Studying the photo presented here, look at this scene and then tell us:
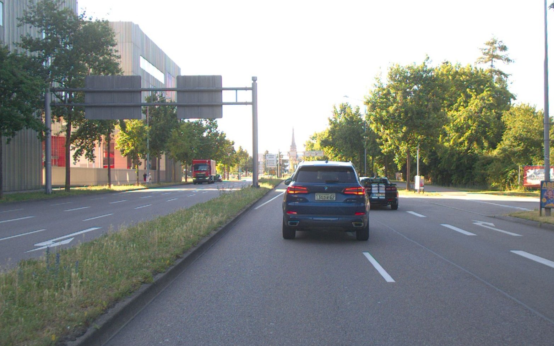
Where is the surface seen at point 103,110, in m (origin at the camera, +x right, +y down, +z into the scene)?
(-12.40, -4.30, 41.84)

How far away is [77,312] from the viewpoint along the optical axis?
209 inches

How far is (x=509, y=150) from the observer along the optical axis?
4576 cm

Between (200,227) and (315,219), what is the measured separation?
2717 millimetres

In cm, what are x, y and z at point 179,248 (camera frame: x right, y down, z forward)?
(-156, 116, 935)

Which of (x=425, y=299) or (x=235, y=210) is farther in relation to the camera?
(x=235, y=210)

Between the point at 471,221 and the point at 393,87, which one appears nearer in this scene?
the point at 471,221

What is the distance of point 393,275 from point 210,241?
4262 millimetres

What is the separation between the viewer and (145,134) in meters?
66.6

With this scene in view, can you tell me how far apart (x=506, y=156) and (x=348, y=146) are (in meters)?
29.2

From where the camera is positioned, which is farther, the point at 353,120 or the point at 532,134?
the point at 353,120

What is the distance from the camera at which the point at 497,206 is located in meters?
25.9

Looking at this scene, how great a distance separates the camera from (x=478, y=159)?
53.2 m

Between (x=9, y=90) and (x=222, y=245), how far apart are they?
2723 cm

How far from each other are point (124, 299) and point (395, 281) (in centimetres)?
389

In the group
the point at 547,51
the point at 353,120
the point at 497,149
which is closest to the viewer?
the point at 547,51

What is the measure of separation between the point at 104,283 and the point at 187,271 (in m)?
2.25

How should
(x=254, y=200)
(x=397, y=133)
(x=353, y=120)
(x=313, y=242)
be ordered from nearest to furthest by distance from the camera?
(x=313, y=242), (x=254, y=200), (x=397, y=133), (x=353, y=120)

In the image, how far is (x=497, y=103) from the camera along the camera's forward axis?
56.2 meters

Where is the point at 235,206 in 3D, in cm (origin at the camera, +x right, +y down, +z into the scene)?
(-151, 115, 2091)

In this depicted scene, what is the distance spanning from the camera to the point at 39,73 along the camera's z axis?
41.9 metres

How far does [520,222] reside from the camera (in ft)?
60.0

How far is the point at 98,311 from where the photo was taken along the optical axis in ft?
17.5
